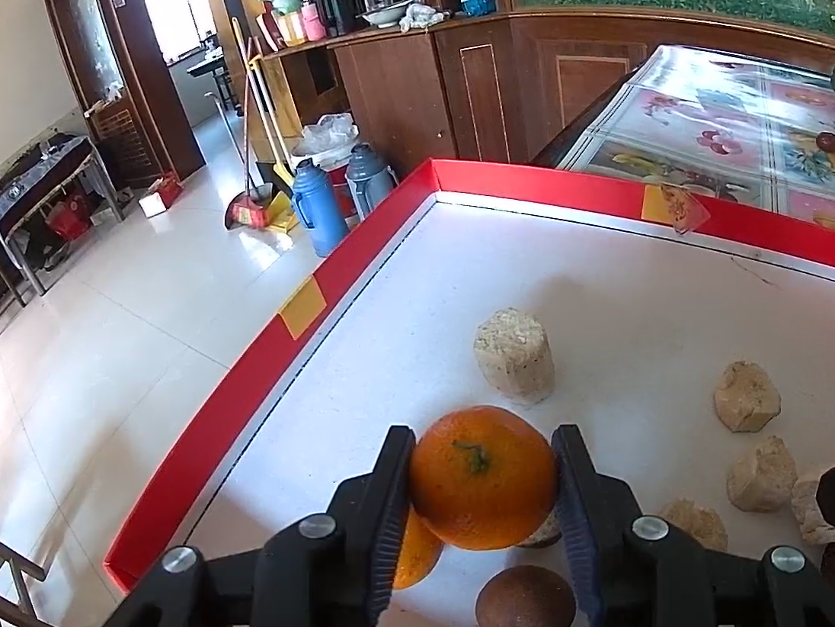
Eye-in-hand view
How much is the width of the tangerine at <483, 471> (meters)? ~0.033 m
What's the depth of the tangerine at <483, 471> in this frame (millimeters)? ~96 mm
